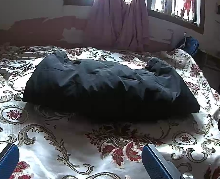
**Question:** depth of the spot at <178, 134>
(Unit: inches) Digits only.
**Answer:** 14.5

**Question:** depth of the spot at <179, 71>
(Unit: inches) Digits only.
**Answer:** 50.0

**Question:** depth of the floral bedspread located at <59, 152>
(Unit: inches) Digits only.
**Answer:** 10.7

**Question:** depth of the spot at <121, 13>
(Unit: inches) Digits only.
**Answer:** 53.5

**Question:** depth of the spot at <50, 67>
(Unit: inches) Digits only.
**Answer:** 15.2

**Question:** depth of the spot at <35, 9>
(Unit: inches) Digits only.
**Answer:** 47.7

